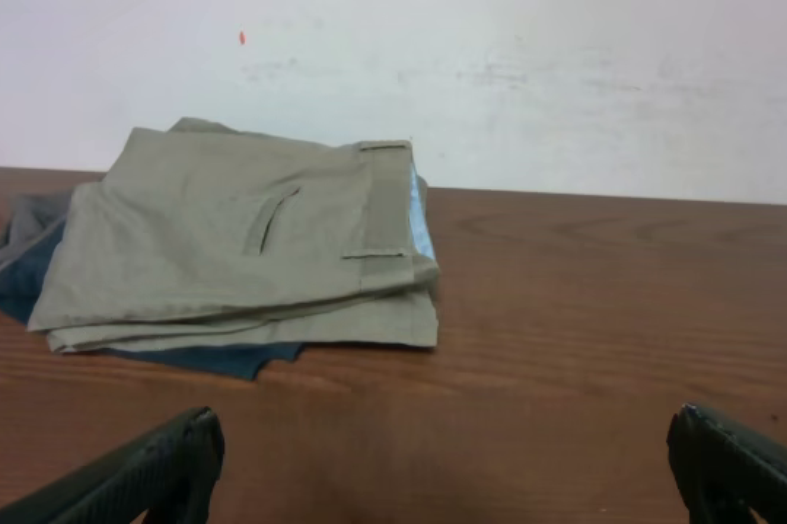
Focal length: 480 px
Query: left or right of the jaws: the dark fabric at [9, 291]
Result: Left.
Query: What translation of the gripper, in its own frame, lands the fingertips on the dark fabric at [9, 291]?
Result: 33.9 centimetres left, then 10.7 centimetres down, then 24.3 centimetres forward.
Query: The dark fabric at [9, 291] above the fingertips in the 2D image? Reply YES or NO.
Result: YES.
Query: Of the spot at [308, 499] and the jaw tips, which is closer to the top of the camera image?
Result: The jaw tips.
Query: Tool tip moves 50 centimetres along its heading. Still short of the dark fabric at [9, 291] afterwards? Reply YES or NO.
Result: NO.
